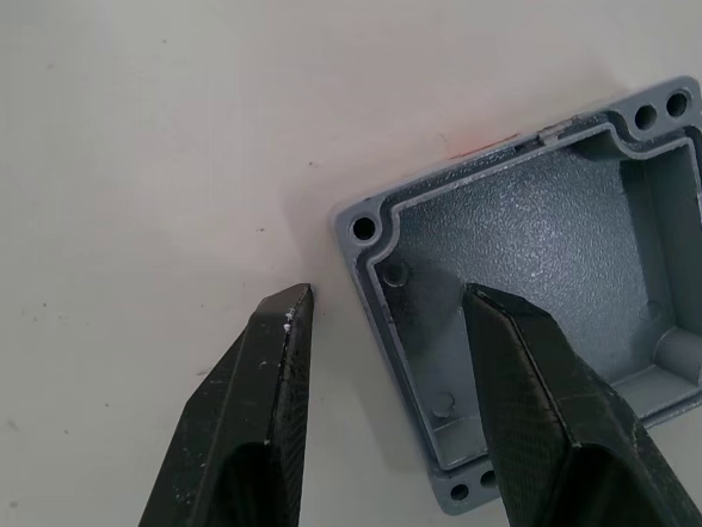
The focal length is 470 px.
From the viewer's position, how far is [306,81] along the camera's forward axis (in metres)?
0.094

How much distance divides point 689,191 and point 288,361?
0.290ft

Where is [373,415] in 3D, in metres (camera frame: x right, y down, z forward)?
(0.005, 0.034, 0.104)

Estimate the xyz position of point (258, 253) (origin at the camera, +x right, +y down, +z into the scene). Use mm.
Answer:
(-19, -2, 98)

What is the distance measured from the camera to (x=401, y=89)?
97 millimetres

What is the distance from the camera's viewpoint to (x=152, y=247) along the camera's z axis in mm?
95

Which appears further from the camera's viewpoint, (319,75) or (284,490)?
(319,75)

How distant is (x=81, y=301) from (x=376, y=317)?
0.062 metres

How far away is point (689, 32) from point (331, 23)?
0.256ft

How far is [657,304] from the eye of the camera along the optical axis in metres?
0.111

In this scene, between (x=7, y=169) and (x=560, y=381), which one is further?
(x=7, y=169)

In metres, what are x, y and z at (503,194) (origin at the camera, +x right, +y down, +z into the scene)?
(0.032, -0.015, 0.099)

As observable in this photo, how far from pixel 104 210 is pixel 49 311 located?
2.5 centimetres

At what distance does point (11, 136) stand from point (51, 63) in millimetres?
16

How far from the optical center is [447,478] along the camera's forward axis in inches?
3.84

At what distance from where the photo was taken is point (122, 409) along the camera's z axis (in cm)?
10.0

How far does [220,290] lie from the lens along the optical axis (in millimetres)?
99

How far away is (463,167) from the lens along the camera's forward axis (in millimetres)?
93

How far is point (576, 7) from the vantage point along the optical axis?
98mm
